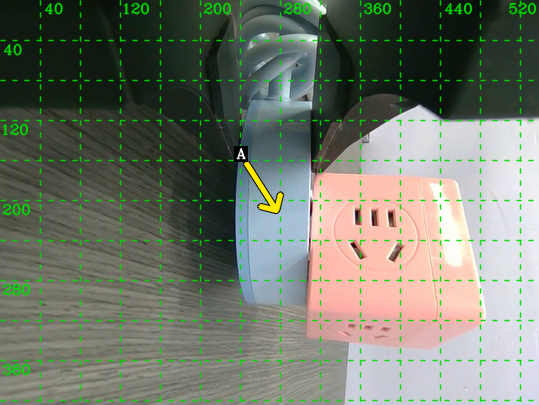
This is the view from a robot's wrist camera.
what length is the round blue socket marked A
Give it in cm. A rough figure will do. 9 cm
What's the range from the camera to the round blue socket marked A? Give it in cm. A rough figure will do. 12 cm
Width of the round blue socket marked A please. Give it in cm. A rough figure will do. 3 cm
